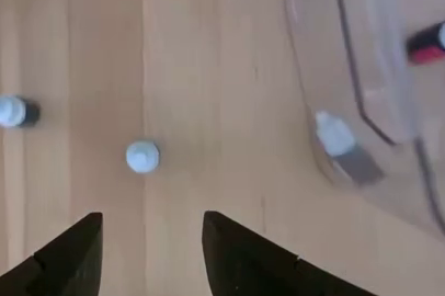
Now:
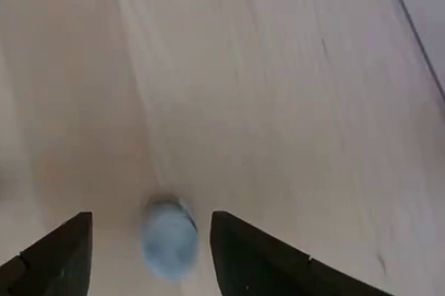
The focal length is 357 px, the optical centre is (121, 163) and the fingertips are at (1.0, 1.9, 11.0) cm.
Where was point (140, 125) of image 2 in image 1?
[140, 96]
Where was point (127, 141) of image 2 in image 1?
[131, 104]
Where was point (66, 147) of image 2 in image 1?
[94, 100]
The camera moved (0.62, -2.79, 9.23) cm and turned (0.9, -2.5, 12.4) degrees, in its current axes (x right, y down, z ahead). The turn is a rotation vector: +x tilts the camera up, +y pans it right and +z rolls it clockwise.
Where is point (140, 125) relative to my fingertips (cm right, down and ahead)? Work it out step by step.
Same point in image 1: (140, 96)
Lens distortion: small
Corrected for the turn = (140, 96) rotated by (-0.9, 2.5, -12.4) degrees = (141, 97)
Parallax in y = 97 - 125 = -28 px
Pixels from centre = 97 - 163 = -66 px
Depth = (focal length * move down - pixels from centre * move ahead) / parallax = (357 * (-2.79) - (-66) * 9.23) / (-28) = (-996.03 - (-609.18)) / (-28) = -386.85 / (-28) = 13.8 cm
Right of the camera = (x - centre x) * depth / focal length = (140 - 121) * 13.8 / 357 = 0.7 cm
Down from the camera = (y - centre y) * depth / focal length = (125 - 163) * 13.8 / 357 = -1.5 cm
From the fingertips = (right, down, depth) - fingertips = (0.7, -1.5, 13.8) - (1.0, 1.9, 11.0) = (-0.3, -3.4, 2.8) cm
Is that point where the fingertips would close? no
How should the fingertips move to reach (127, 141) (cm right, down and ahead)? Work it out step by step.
Same point in image 1: (131, 104)
Lens distortion: small
Corrected for the turn = (131, 104) rotated by (-0.9, 2.5, -12.4) degrees = (134, 107)
Parallax in y = 107 - 141 = -34 px
Pixels from centre = 107 - 163 = -56 px
Depth = (focal length * move down - pixels from centre * move ahead) / parallax = (357 * (-2.79) - (-56) * 9.23) / (-34) = (-996.03 - (-516.88)) / (-34) = -479.15 / (-34) = 14.1 cm
Right of the camera = (x - centre x) * depth / focal length = (127 - 121) * 14.1 / 357 = 0.2 cm
Down from the camera = (y - centre y) * depth / focal length = (141 - 163) * 14.1 / 357 = -0.9 cm
From the fingertips = (right, down, depth) - fingertips = (0.2, -0.9, 14.1) - (1.0, 1.9, 11.0) = (-0.8, -2.8, 3.1) cm
Is that point where the fingertips would close? no
